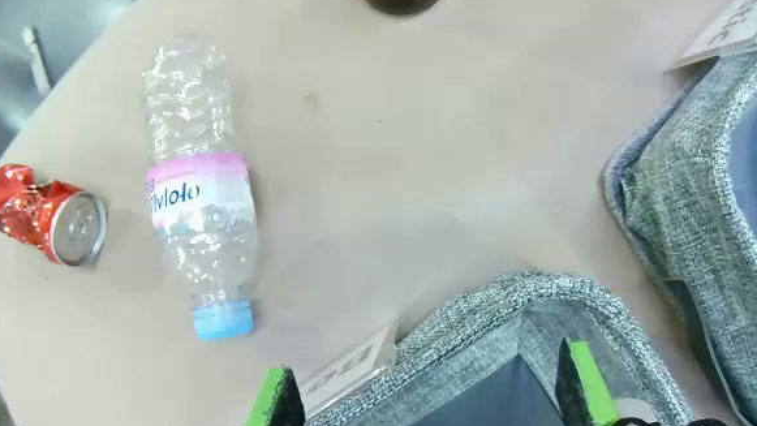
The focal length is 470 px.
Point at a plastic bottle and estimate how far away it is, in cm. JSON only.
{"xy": [199, 184], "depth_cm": 22.8}
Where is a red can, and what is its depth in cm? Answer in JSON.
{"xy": [55, 216], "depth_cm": 26.4}
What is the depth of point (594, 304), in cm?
14.1
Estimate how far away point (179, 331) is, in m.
0.281
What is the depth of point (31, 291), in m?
0.327
